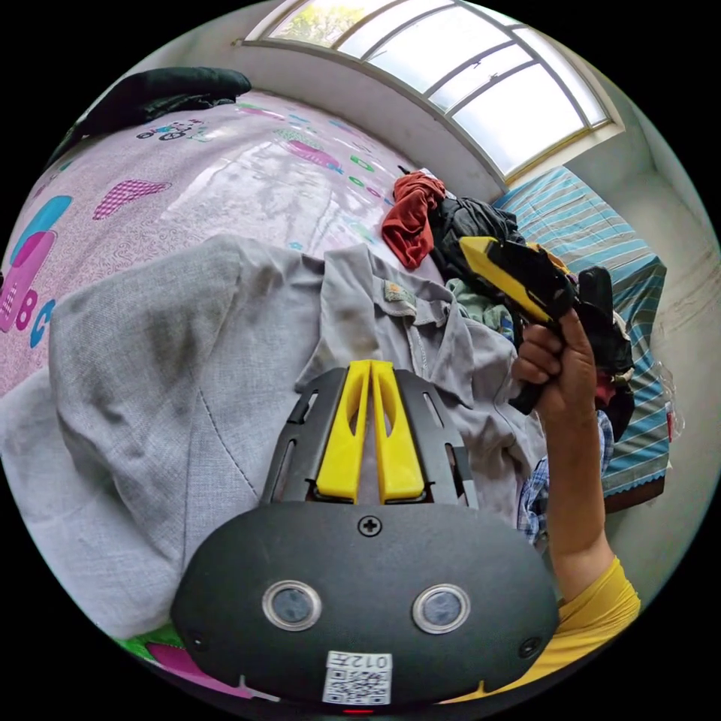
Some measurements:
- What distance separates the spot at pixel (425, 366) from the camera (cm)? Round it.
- About 30 centimetres.
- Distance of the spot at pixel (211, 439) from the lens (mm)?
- About 107 millimetres.
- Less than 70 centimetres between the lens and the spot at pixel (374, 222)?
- Yep.
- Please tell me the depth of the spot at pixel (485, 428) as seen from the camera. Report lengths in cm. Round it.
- About 29 centimetres.
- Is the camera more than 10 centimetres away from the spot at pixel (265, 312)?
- Yep.
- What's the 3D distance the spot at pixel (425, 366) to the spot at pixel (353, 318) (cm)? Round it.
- About 14 centimetres.
